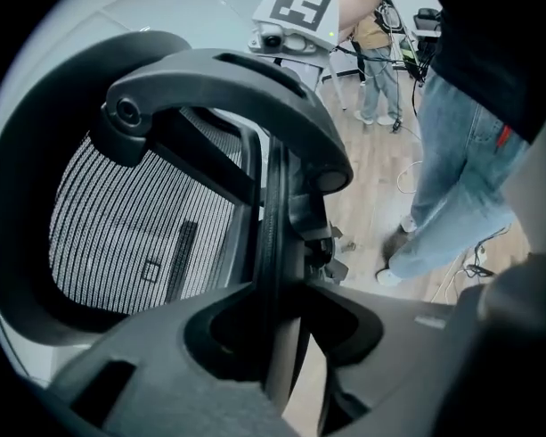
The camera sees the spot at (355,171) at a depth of 102.8 centimetres.
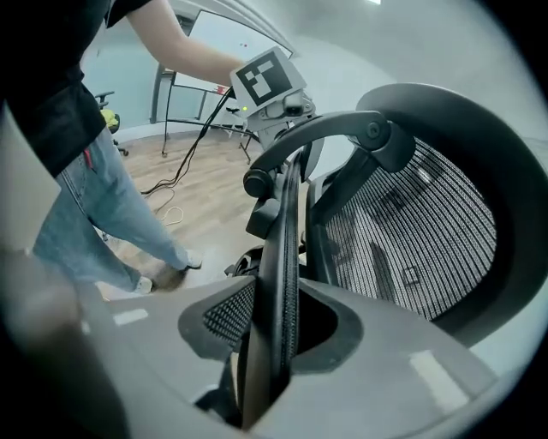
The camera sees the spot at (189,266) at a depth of 83.0 centimetres.
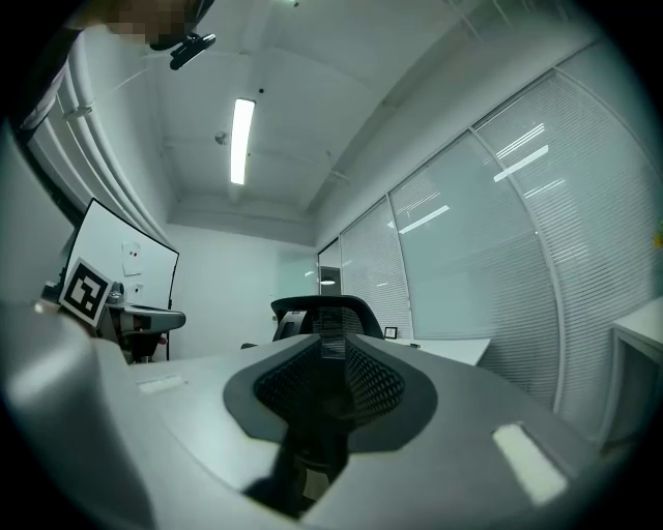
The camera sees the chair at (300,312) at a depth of 30.7 centimetres.
